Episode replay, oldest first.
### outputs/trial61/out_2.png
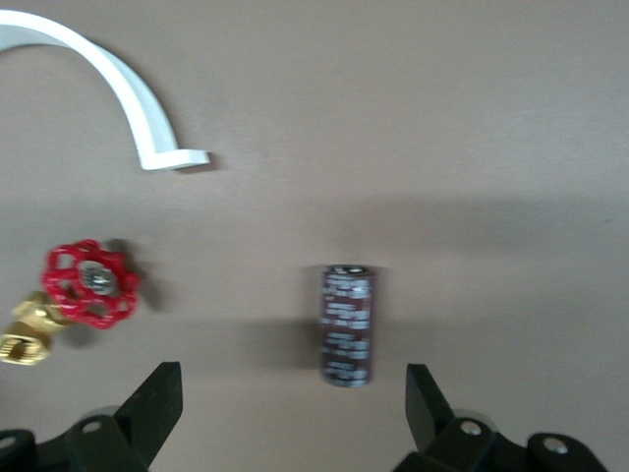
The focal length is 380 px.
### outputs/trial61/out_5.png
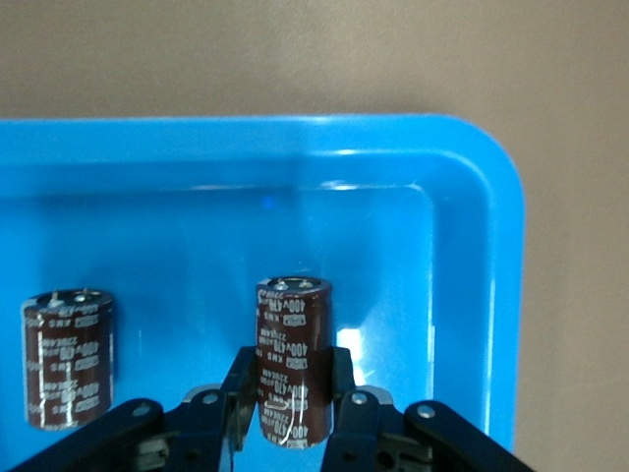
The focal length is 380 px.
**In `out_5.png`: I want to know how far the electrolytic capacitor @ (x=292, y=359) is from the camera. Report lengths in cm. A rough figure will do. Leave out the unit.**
14

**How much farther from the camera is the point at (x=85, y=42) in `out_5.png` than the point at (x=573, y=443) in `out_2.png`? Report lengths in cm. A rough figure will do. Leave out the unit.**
5

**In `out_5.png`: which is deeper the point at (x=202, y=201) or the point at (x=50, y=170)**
point at (x=202, y=201)

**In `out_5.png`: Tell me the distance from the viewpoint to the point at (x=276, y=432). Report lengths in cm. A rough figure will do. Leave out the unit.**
14

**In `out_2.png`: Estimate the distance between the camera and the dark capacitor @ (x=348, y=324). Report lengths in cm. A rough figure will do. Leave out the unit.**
20

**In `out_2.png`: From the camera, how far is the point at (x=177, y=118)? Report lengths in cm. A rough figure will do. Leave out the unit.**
22

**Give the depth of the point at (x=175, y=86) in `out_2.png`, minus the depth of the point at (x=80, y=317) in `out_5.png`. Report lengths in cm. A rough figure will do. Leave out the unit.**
7

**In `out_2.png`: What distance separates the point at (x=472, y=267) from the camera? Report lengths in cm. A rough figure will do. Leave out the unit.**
22

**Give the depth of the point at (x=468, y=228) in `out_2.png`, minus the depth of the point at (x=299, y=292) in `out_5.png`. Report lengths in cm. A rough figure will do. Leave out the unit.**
8

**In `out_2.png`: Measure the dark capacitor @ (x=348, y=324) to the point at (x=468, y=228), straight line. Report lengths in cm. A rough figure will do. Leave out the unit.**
9

